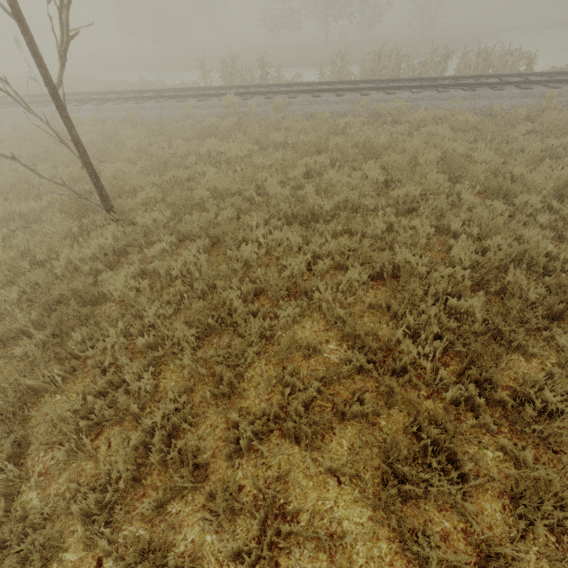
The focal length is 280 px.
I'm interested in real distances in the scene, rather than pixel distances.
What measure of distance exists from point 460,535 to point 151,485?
9.49 ft

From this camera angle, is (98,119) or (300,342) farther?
(98,119)

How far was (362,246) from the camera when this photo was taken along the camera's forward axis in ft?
15.3

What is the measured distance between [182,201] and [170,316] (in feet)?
10.1

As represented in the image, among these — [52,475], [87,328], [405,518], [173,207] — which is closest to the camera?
[405,518]

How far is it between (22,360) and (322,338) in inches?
166

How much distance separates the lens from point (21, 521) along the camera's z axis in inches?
104

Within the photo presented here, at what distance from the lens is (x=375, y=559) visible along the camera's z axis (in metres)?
2.39

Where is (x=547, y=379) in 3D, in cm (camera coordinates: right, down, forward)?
(316, 115, 341)

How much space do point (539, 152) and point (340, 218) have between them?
5297 mm

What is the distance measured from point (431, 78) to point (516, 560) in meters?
15.8

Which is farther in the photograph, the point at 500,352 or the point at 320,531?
the point at 500,352

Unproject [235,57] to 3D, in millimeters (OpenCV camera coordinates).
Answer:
(-2607, -12220, 15305)

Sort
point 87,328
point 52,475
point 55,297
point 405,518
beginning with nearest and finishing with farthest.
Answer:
point 405,518, point 52,475, point 87,328, point 55,297

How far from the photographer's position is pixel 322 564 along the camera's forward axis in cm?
238

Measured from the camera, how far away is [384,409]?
128 inches

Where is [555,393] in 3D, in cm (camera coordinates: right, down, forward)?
(258, 104, 271)

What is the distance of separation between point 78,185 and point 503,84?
15.3 m

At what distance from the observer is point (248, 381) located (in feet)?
11.8

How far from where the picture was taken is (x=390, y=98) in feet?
36.5

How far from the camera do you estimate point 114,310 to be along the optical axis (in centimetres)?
430

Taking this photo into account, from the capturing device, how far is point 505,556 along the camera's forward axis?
236 cm

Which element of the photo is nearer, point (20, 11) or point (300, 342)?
point (300, 342)
